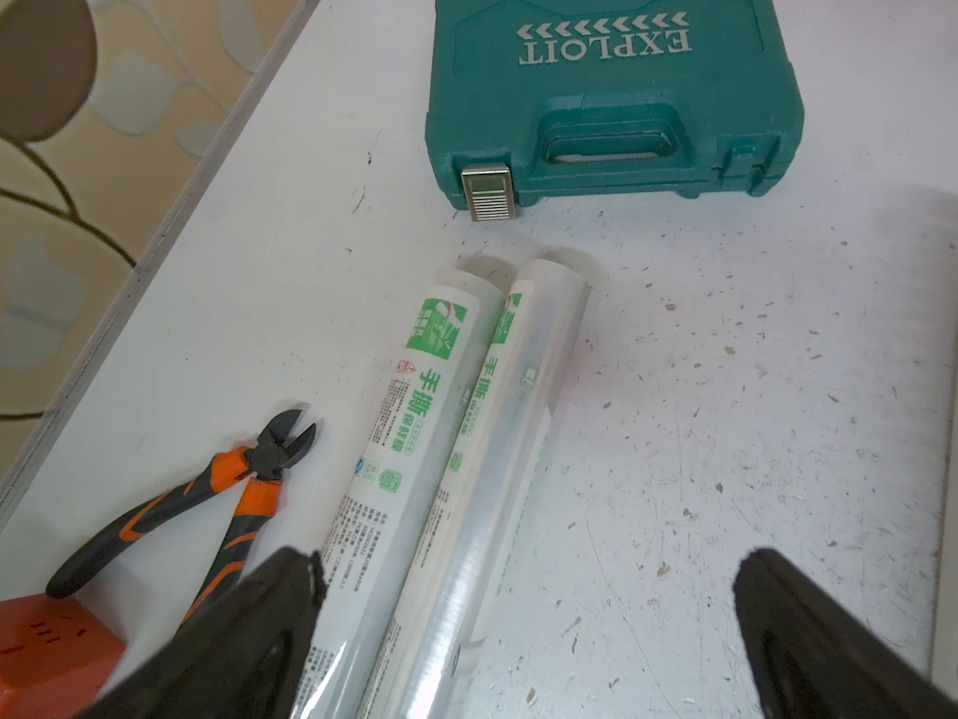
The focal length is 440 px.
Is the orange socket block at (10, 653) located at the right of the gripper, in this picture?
no

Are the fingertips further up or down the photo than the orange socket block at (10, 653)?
up

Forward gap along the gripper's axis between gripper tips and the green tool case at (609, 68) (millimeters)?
approx. 275 mm

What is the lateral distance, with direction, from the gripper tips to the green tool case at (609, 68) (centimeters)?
right: 5.5 cm

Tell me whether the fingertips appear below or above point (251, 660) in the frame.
above

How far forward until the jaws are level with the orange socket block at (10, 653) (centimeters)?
approx. 6.0 cm

